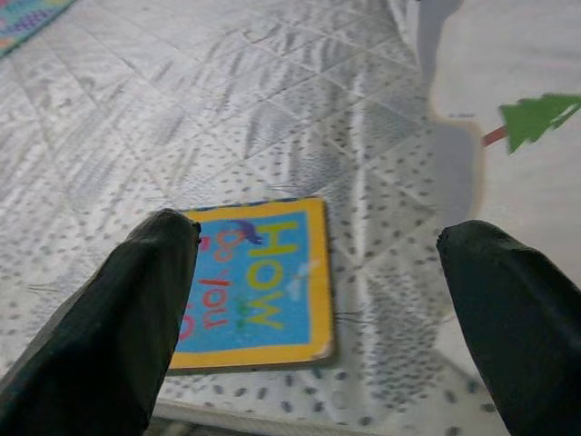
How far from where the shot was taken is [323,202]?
38.8 cm

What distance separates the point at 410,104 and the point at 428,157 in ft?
0.35

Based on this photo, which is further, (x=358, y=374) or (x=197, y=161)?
(x=197, y=161)

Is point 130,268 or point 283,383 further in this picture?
point 283,383

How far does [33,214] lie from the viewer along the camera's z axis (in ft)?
1.52

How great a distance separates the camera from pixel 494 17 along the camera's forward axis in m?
0.30

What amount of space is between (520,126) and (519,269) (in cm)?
21.1

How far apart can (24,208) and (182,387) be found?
353mm

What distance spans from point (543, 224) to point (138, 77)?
0.69m

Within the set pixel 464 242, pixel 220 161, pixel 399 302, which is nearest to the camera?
pixel 464 242

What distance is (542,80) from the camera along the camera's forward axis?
241 mm

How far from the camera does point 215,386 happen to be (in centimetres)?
28.0

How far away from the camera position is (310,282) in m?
0.32

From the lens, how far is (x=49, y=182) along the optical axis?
506 millimetres

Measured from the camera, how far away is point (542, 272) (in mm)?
69

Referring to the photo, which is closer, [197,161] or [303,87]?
[197,161]

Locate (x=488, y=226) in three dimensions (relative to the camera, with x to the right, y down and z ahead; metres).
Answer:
(0.049, 0.003, 0.091)

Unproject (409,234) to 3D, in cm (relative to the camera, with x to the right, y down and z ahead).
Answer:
(11.0, 1.9, 34.4)

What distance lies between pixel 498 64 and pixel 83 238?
0.44 m

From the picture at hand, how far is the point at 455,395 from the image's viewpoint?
9.85 inches

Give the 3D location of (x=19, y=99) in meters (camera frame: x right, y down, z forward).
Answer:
(-0.541, -0.229, 0.730)

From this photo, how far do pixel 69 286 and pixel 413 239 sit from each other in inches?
13.46

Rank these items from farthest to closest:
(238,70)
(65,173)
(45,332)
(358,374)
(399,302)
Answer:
(238,70) → (65,173) → (399,302) → (358,374) → (45,332)
